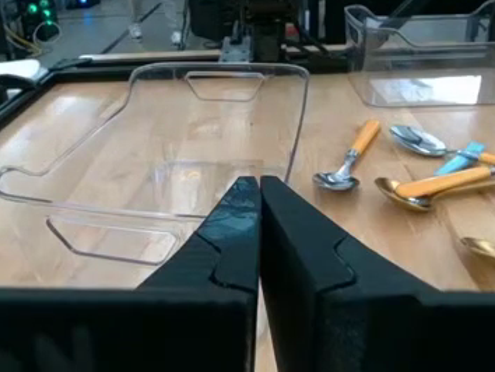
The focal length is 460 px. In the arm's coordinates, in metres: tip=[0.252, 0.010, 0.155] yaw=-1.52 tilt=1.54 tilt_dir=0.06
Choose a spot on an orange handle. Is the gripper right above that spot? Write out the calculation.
Orange handle: at (438, 183)
Where the gripper would land: below the image
Gap right in the image ≈ 0.173 m
Gap up in the image ≈ 0.251 m
Image right, in the arm's axes = (cos(yaw), sin(yaw)) = (cos(-1.52), sin(-1.52)) = (0.051, -0.999)
Image up, in the arm's axes = (-sin(yaw), cos(yaw)) = (0.999, 0.051)
Move = gap right × image right + gap up × image up = 0.173 × (0.051, -0.999) + 0.251 × (0.999, 0.051) = (0.260, -0.160) m
New position = tip + move = (0.252, 0.010) + (0.260, -0.160) = (0.512, -0.150) m
Distance to move = √(0.260² + (-0.160)²) = 0.305 m
Lined up (within 0.02 m)? 0.305 ≥ 0.02, so no
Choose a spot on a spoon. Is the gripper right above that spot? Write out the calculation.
Spoon: at (339, 182)
Where the gripper would land: below the image
Gap right in the image ≈ 0.095 m
Gap up in the image ≈ 0.279 m
Image right, in the arm's axes = (cos(yaw), sin(yaw)) = (cos(-1.52), sin(-1.52)) = (0.051, -0.999)
Image up, in the arm's axes = (-sin(yaw), cos(yaw)) = (0.999, 0.051)
Move = gap right × image right + gap up × image up = 0.095 × (0.051, -0.999) + 0.279 × (0.999, 0.051) = (0.284, -0.081) m
New position = tip + move = (0.252, 0.010) + (0.284, -0.081) = (0.536, -0.071) m
Distance to move = √(0.284² + (-0.081)²) = 0.295 m
Lined up (within 0.02 m)? 0.295 ≥ 0.02, so no
